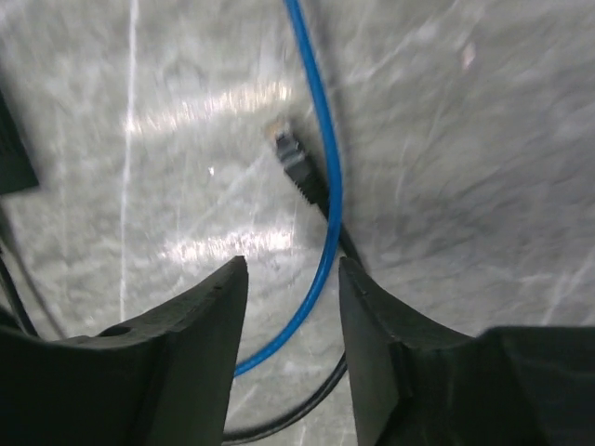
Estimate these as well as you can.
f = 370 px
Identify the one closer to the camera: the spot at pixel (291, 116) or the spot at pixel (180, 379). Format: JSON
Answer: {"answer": "spot at pixel (180, 379)"}
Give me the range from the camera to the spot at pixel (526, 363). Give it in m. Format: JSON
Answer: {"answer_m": 0.032}
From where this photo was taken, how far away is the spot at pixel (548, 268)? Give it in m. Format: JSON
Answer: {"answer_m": 0.170}
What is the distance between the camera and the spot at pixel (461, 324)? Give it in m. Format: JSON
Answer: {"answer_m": 0.186}
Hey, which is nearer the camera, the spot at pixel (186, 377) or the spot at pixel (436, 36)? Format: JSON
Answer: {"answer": "spot at pixel (186, 377)"}
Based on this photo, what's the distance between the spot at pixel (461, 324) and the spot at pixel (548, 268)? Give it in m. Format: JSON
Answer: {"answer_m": 0.049}
